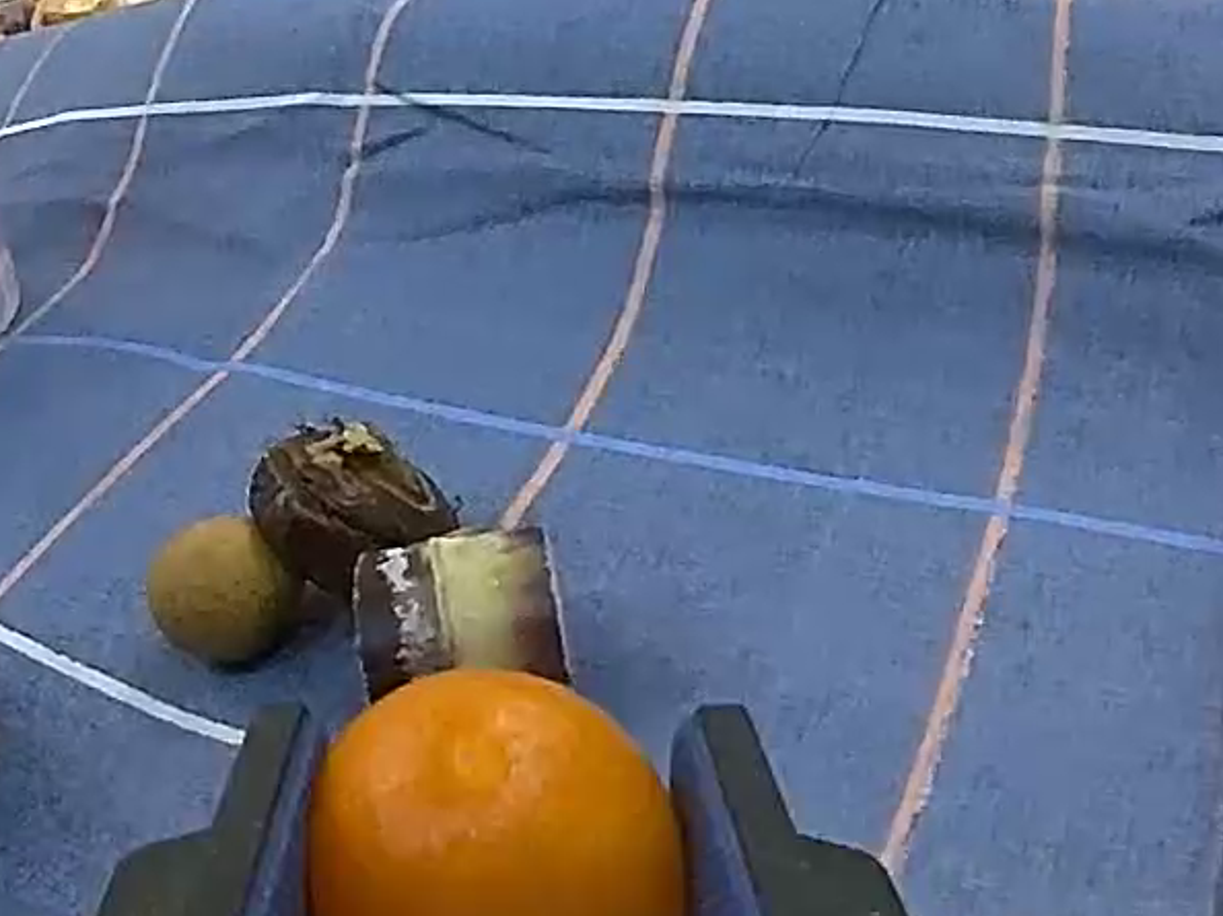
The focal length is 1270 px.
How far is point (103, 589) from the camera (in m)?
0.246
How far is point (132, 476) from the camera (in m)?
0.275
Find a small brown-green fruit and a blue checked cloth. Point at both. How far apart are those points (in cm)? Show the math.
Small brown-green fruit: pixel (219, 591), depth ~ 21.5 cm
Blue checked cloth: pixel (904, 322), depth ~ 25.7 cm
Offset across the image ~ 14.4 cm
Depth offset = 25.7 - 21.5 = 4.2 cm
Total distance = sqrt(offset across the image**2 + depth offset**2) = sqrt(14.4**2 + 4.2**2) = 15.0 cm
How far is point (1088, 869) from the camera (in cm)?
15.9
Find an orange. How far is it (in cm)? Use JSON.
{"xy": [493, 851], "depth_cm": 10.0}
